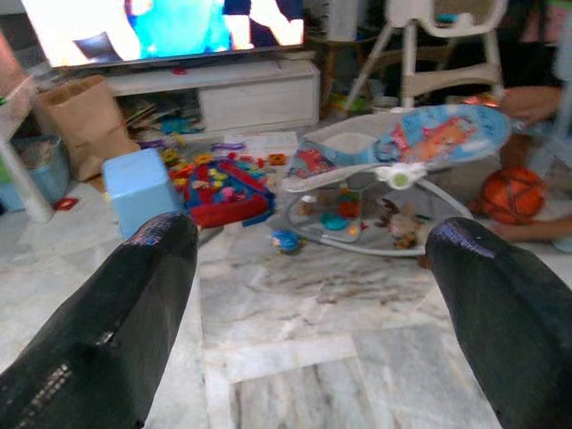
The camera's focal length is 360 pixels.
Quick one: the point at column 206, row 321 or the point at column 58, row 267, which is farther out from the camera?
=> The point at column 58, row 267
Distance from camera: which is greater, the point at column 505, row 118 or the point at column 393, row 205?
=> The point at column 393, row 205
Please tell me the depth of the point at column 389, row 152 as seen from the camera. Give it in millimeters. No need to be exact.
=> About 1265 mm
Give me the range from the camera to the point at column 418, row 156. Give it in millimeters. No need to be exact.
=> About 1178 mm
From where this photo was taken, how far away is the point at column 255, row 332 (millimeters)? No need to be exact.
=> About 951 mm
Find the distance between the point at column 206, row 321 and the point at column 255, row 332. Give it in millimeters. No need to be exact.
=> About 138 mm
